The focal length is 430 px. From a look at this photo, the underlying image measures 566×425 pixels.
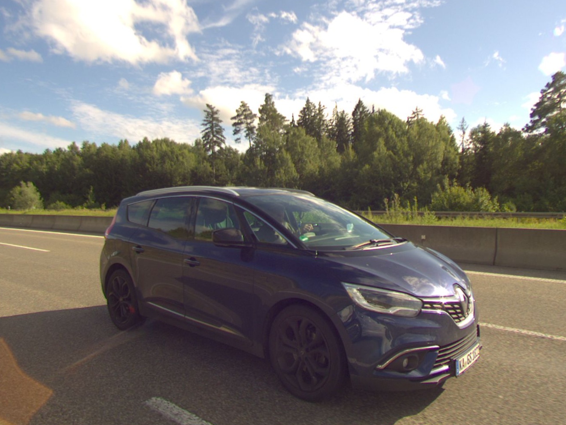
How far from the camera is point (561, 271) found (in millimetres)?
8315

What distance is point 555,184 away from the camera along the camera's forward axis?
49518 mm

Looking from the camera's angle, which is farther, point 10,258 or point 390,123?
point 390,123

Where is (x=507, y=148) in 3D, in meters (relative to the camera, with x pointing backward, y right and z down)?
(-53.67, 28.40, -7.87)

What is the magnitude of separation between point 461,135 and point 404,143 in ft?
29.7

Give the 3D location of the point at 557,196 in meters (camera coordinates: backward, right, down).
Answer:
(-46.49, 30.03, -1.73)

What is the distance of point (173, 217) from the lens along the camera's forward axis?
6.02 meters

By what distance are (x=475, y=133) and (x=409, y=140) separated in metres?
10.00

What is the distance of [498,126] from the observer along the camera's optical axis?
189ft

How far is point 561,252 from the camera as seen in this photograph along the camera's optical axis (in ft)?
28.6

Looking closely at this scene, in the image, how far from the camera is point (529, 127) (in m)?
57.5

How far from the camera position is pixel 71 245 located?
1532 cm

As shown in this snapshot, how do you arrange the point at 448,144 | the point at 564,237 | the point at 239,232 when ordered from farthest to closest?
the point at 448,144
the point at 564,237
the point at 239,232

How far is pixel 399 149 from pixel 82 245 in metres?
51.8

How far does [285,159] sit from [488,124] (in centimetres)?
3263

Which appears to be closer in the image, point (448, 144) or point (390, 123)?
point (448, 144)

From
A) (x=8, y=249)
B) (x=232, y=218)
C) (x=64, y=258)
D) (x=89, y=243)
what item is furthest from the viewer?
(x=89, y=243)

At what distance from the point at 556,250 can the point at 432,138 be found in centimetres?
4971

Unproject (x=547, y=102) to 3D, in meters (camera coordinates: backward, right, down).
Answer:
(-55.94, 35.06, -14.15)

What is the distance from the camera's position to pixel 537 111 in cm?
5737

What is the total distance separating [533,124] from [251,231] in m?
63.5

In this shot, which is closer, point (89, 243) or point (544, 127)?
point (89, 243)

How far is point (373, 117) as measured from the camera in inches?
2640
